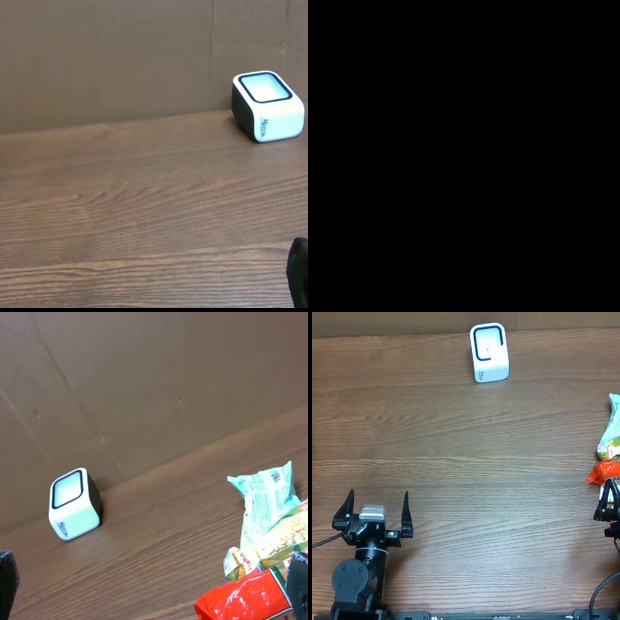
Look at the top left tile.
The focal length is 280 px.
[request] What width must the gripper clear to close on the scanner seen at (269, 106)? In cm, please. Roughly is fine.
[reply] About 12 centimetres.
